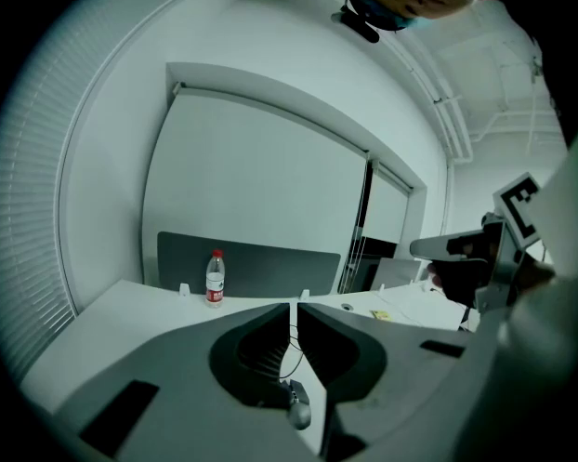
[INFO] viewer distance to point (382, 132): 725 mm.
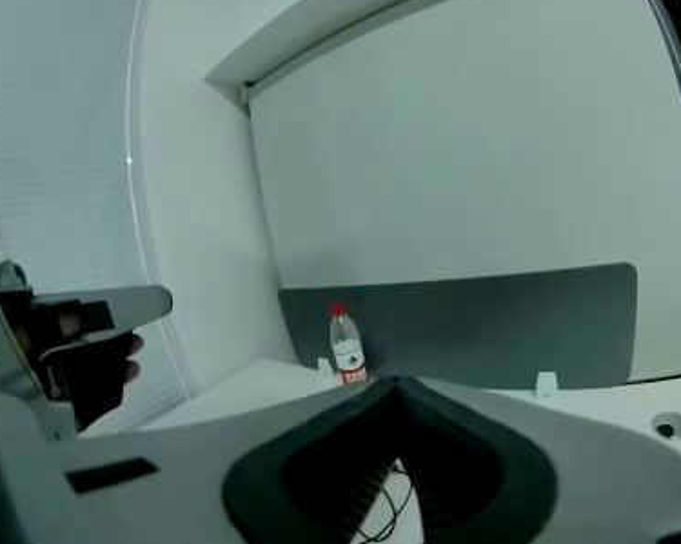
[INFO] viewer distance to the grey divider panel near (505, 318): 423 mm.
